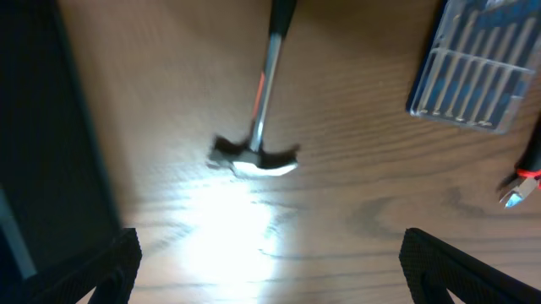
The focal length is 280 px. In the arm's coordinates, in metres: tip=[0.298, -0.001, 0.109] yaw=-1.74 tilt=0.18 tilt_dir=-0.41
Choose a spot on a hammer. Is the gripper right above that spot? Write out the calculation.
Hammer: at (243, 157)
Going straight down, the gripper lands at: (262, 155)
Gap right in the image ≈ -0.014 m
Gap up in the image ≈ -0.001 m
Image right, in the arm's axes = (cos(yaw), sin(yaw)) = (cos(-1.74), sin(-1.74)) = (-0.168, -0.986)
Image up, in the arm's axes = (-sin(yaw), cos(yaw)) = (0.986, -0.168)
Move = gap right × image right + gap up × image up = -0.014 × (-0.168, -0.986) + (-0.001) × (0.986, -0.168) = (0.001, 0.014) m
Target = tip + move = (0.298, -0.001) + (0.001, 0.014) = (0.299, 0.013) m
Length of the move = √(0.001² + 0.014²) = 0.014 m
Lined up (within 0.02 m)? 0.014 < 0.02, so yes
